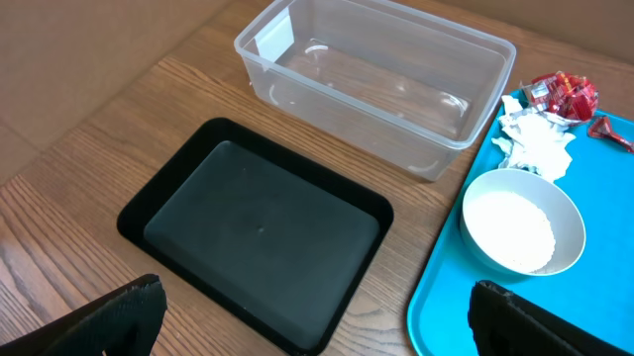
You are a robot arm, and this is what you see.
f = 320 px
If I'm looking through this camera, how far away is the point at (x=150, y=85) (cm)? Maybe 51.6 cm.
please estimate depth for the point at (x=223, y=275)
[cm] 36.5 cm from the camera.
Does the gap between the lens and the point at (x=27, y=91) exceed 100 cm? no
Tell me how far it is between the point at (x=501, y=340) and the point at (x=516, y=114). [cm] That's roughly 41.8 cm.
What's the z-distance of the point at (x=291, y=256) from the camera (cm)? Somewhere near 37.2 cm.
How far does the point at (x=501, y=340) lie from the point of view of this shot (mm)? About 81 mm.
